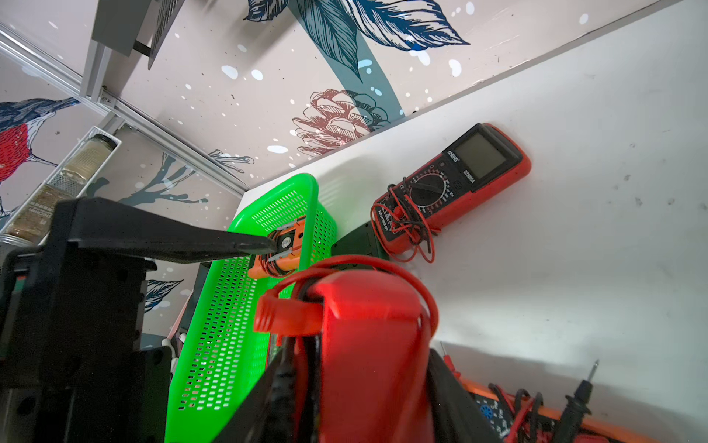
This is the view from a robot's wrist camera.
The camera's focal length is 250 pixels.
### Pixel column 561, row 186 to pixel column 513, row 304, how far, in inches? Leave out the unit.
5.0

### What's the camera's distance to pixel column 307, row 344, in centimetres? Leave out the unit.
8.0

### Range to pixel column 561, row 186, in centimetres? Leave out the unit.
25.9

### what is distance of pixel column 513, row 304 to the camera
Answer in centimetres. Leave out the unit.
23.9

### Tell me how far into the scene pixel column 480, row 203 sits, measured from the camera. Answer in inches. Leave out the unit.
11.6

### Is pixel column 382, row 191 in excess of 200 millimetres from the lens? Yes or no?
yes

